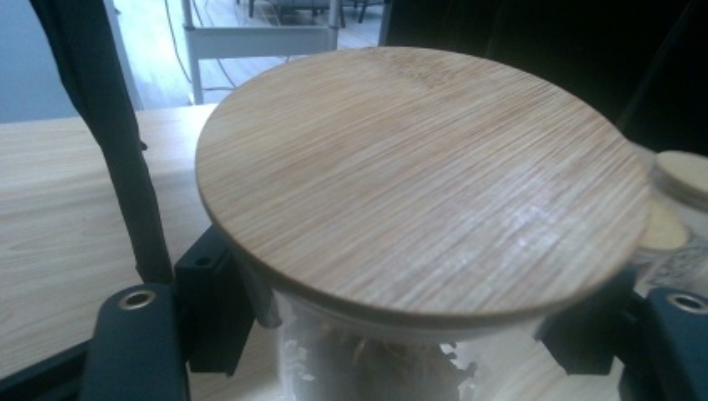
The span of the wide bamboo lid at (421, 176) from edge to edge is 7.6cm.
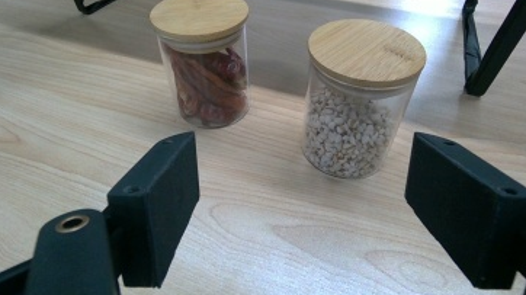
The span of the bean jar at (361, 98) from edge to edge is 6.0cm.
